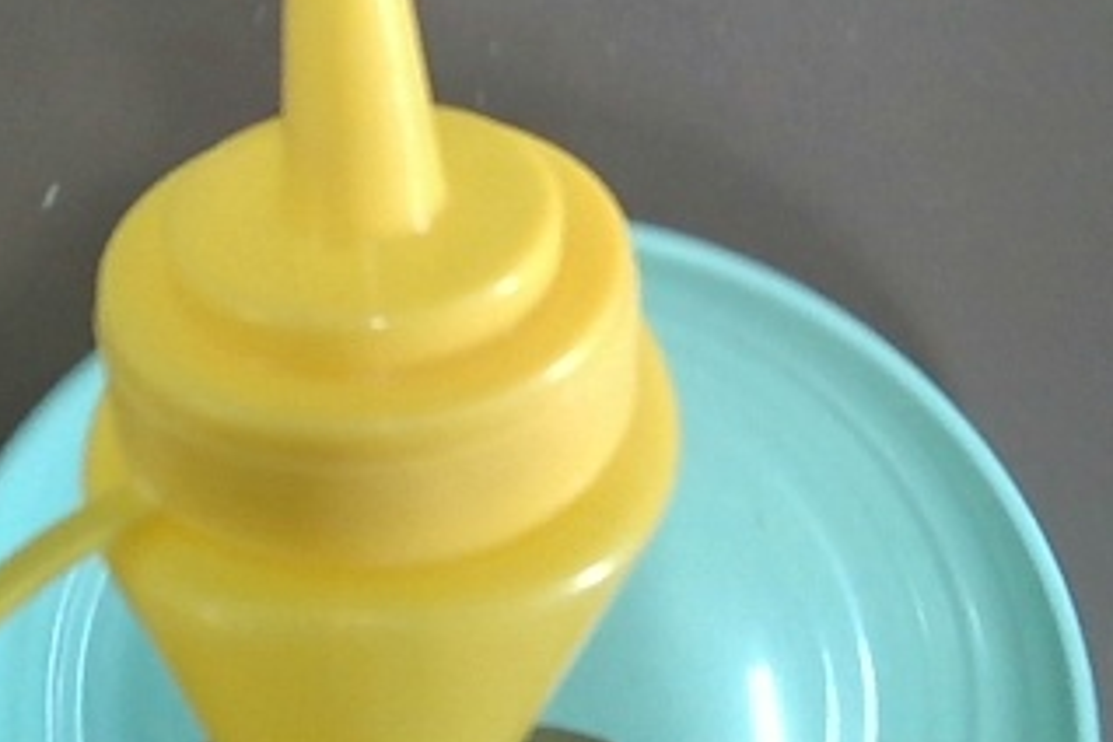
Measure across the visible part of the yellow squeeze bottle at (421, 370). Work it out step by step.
True size ≈ 4.1 cm
Edges: (127, 523), (634, 261)
Size in the image = √((634 − 127)² + (523 − 261)²) = 571 px
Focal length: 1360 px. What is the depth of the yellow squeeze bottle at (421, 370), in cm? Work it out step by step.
Depth = focal length × true size ÷ size in the image = 1360 × 4.1 ÷ 571 = 9.8 cm
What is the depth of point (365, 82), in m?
0.094
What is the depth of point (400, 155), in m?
0.096
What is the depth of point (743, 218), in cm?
23.8
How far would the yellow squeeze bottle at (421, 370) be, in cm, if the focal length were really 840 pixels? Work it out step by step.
Depth = focal length × true size ÷ size in the image = 840 × 4.1 ÷ 571 = 6.0 cm
